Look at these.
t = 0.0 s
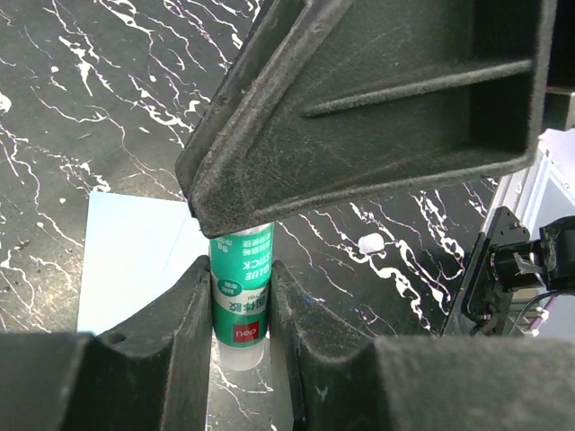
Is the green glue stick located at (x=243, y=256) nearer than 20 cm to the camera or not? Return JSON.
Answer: {"result": true}
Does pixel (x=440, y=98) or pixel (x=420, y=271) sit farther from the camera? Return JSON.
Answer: {"result": "pixel (x=420, y=271)"}
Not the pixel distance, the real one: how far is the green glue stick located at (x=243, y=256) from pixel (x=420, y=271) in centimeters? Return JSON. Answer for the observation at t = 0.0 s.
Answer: {"result_cm": 43.7}
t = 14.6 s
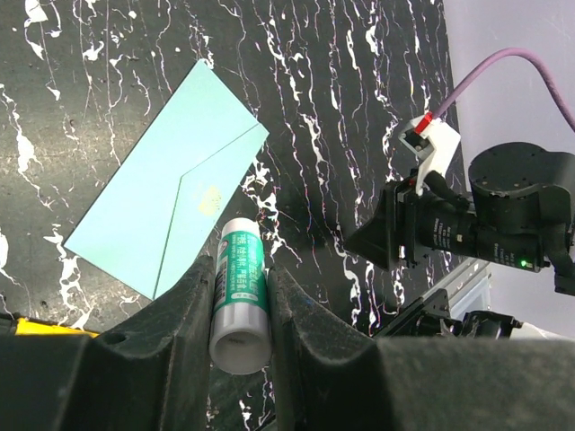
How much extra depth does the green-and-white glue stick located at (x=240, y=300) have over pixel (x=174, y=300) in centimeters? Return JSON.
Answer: {"result_cm": 2.6}
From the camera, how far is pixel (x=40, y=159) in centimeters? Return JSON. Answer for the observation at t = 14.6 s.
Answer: {"result_cm": 28.2}
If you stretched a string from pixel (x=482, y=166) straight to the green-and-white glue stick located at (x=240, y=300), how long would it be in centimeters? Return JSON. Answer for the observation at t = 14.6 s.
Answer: {"result_cm": 28.2}
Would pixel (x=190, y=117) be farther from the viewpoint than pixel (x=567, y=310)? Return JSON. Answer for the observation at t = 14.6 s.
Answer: {"result": false}
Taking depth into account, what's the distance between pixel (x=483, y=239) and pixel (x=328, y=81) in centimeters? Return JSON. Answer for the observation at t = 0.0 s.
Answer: {"result_cm": 56.8}
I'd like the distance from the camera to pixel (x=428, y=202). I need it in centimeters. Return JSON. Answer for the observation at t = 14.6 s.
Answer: {"result_cm": 41.8}
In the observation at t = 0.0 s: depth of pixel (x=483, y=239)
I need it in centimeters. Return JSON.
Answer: {"result_cm": 58.5}
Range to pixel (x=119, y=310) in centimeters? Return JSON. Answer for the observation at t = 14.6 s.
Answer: {"result_cm": 32.6}
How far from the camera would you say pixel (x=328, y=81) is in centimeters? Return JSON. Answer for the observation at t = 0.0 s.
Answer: {"result_cm": 9.0}
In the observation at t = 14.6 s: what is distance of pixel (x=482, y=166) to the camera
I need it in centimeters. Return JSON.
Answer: {"result_cm": 33.5}
